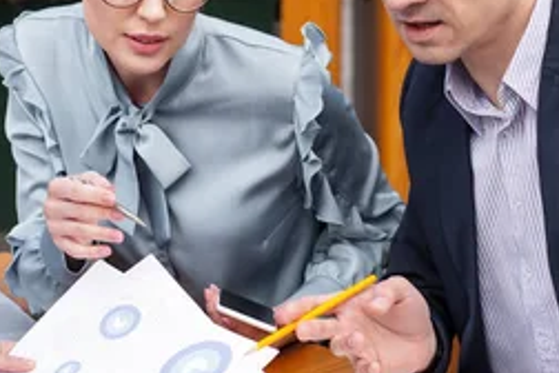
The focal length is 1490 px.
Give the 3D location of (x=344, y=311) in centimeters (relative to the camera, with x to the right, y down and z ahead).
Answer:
(9, 18, 210)

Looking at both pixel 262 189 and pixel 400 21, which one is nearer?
pixel 400 21

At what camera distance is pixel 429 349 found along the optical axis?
2154 mm

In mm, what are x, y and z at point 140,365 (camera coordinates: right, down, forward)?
(-199, 256, 2132)

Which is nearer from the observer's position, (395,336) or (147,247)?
(395,336)

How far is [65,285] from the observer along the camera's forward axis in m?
2.51

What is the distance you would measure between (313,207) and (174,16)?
1.63ft

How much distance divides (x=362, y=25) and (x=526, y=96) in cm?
392

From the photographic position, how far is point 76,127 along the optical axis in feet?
8.69

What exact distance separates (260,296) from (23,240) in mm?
465

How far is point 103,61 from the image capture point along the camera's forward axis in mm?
2624

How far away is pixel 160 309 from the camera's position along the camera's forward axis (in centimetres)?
222

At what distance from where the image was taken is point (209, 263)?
8.77 feet

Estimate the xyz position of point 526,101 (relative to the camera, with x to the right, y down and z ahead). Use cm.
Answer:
(37, -13, 222)

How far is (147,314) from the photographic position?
7.29 ft

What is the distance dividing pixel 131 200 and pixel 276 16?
3.10m

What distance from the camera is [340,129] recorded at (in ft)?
9.04

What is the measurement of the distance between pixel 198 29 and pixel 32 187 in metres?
0.41

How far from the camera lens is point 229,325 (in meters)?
2.31

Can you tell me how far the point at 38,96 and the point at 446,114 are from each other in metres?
0.77

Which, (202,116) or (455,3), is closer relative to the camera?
(455,3)
